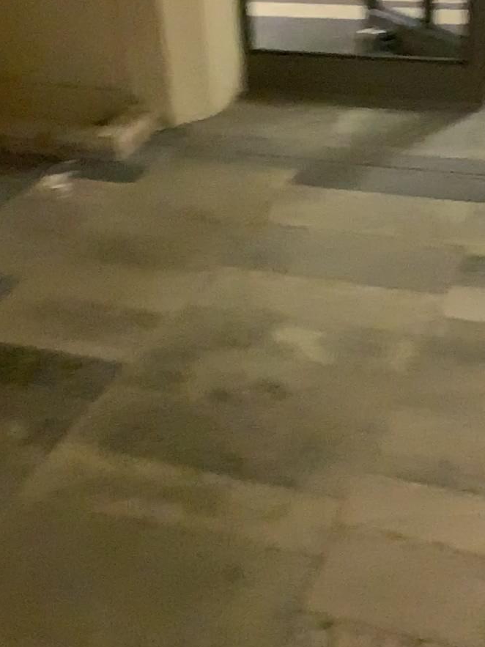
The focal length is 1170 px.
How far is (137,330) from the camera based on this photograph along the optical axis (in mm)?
2740

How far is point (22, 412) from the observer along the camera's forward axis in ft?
8.20

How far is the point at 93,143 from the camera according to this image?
366 centimetres

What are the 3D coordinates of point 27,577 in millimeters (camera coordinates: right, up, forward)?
(-364, -426, 2073)

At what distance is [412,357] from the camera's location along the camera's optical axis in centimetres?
255

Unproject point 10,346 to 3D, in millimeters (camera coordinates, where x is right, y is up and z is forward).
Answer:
(-530, -51, 2730)

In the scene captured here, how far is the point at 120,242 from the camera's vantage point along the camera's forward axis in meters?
3.14

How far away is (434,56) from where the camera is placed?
3911mm

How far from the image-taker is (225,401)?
97.4 inches

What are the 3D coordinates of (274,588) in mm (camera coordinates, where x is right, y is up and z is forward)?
(54, -434, 2007)

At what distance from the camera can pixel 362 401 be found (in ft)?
7.99

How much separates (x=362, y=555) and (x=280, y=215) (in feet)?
4.40

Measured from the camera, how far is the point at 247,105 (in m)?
3.91
